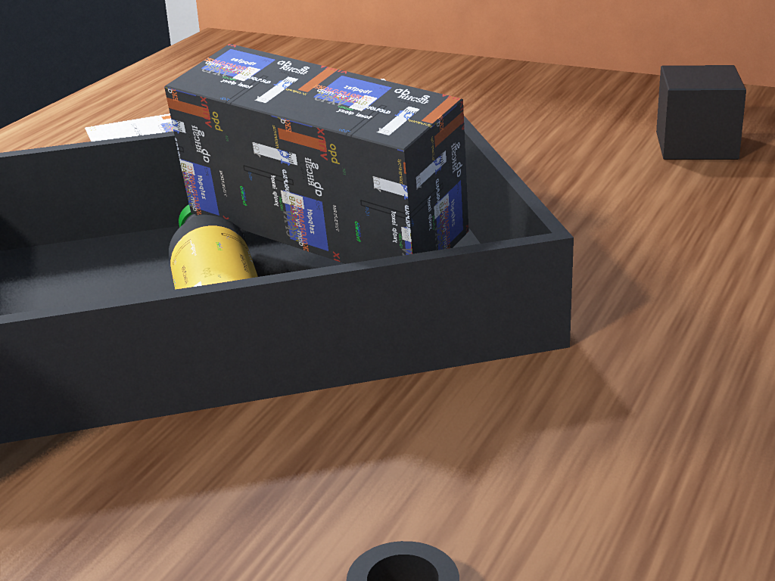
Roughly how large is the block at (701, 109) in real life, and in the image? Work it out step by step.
Actual size ≈ 8.1 cm
Opposite edges: (701, 65), (701, 159)
Size in the image = 159 − 65 = 94 px
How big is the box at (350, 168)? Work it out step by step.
Actual size ≈ 19.8 cm
Opposite edges: (173, 126), (466, 196)
Size in the image = √((466 − 173)² + (196 − 126)²) = 301 px
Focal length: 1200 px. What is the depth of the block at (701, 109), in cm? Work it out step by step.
Distance from the camera = focal length × actual size / size in the image = 1200 × 8.1 / 94 = 103.4 cm
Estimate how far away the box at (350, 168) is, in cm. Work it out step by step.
Distance from the camera = focal length × actual size / size in the image = 1200 × 19.8 / 301 = 78.9 cm
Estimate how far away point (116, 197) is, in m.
0.886
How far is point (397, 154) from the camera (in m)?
0.689
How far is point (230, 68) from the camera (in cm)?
78.2
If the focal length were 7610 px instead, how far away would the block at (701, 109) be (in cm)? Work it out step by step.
Distance from the camera = focal length × actual size / size in the image = 7610 × 8.1 / 94 = 655.8 cm
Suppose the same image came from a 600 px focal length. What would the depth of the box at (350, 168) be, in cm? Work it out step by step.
Distance from the camera = focal length × actual size / size in the image = 600 × 19.8 / 301 = 39.5 cm
